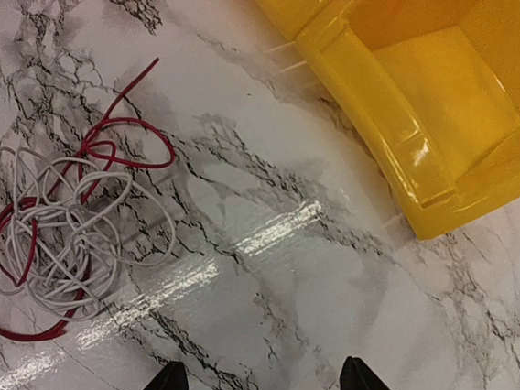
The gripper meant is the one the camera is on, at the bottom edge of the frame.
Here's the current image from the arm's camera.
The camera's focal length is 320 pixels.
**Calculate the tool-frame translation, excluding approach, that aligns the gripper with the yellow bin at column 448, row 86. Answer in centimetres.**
Right by 12.9 cm / up by 9.0 cm.

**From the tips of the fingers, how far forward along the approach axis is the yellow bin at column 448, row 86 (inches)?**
5.5 in.

